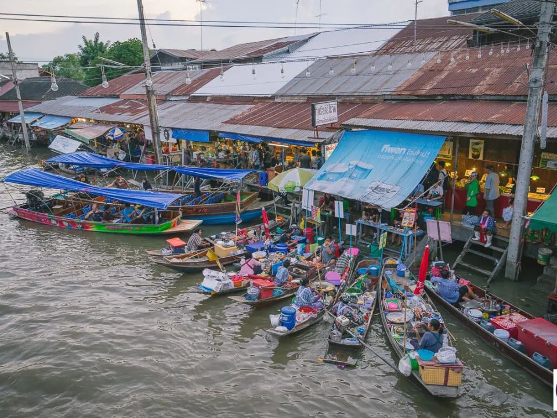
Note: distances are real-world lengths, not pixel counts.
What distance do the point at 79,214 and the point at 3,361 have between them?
11.5 metres

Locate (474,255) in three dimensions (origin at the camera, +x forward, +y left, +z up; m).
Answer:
(14.85, -7.20, -1.69)

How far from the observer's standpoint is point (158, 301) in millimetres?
13552

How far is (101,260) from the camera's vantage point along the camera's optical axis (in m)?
16.9

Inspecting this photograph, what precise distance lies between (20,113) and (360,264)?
1634 inches

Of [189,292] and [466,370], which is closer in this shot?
[466,370]

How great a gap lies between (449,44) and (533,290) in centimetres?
1448

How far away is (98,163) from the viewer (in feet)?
73.4

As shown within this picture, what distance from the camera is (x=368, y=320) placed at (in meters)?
11.2

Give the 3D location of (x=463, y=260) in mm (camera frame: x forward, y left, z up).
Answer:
(14606, -6677, -1855)

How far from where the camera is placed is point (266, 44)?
35.7 meters

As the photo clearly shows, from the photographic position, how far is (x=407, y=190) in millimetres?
13128

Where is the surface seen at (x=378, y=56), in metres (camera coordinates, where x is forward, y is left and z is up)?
(22.97, -5.68, 8.63)

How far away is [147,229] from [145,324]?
731 cm

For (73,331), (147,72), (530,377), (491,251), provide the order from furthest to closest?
(147,72) > (491,251) > (73,331) > (530,377)

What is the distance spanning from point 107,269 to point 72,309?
294 cm

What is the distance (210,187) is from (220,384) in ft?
47.1

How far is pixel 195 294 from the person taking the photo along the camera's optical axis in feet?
45.4

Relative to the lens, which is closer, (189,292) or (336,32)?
(189,292)

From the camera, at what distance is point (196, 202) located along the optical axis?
68.7 ft

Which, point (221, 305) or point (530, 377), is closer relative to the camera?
point (530, 377)

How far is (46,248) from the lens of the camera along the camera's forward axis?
59.8ft

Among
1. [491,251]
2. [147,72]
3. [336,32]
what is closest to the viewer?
[491,251]
